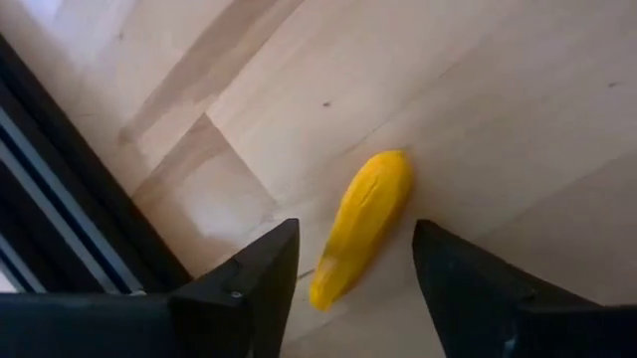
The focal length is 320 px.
Q1. I'm trying to figure out if the spot at <594, 94> or the spot at <6, 134> is closer to the camera. Which?
A1. The spot at <594, 94>.

Q2. Where along the depth axis is the spot at <51, 89>, counting from the camera?
A2. 143 mm.

Q3. I'd like the distance from the camera to the spot at <200, 100>.
A3. 121 mm.

